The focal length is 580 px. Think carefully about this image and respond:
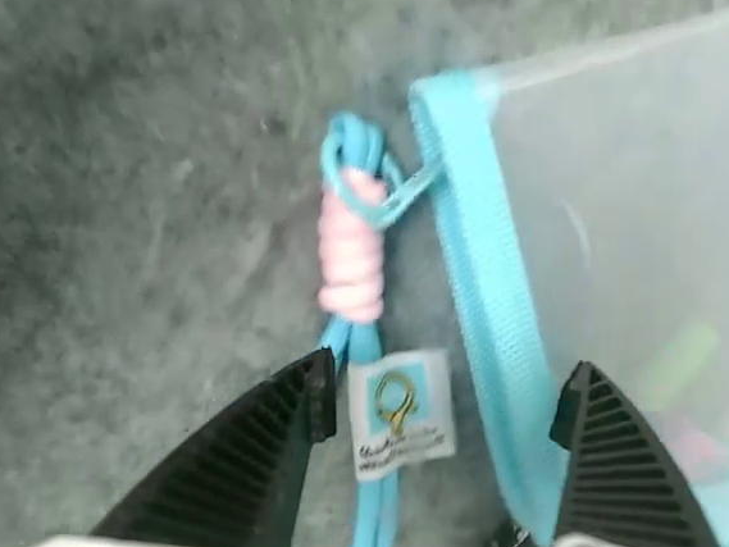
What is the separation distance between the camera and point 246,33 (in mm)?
129

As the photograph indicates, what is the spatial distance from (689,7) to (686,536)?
0.387 ft

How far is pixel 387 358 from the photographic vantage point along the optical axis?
147 millimetres

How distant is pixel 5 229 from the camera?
13.6 cm

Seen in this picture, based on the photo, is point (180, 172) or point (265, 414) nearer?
point (265, 414)

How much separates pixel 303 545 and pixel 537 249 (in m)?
0.10

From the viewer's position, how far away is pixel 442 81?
124 millimetres

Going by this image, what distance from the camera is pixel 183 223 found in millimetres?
138

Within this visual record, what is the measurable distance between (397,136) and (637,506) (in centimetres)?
9.0

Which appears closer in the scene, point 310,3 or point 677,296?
point 310,3

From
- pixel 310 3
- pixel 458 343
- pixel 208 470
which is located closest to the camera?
pixel 208 470

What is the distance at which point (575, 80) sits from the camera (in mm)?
136

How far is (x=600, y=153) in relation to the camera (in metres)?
0.14

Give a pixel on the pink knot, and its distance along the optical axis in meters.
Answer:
(351, 245), 0.132 meters

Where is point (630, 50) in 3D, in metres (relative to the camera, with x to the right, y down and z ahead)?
(0.063, -0.053, 0.135)

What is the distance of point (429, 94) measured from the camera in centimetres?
12.1

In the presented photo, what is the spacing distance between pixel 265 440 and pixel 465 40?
9.7cm

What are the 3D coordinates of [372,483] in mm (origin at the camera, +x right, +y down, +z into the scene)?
(2, 55, 151)
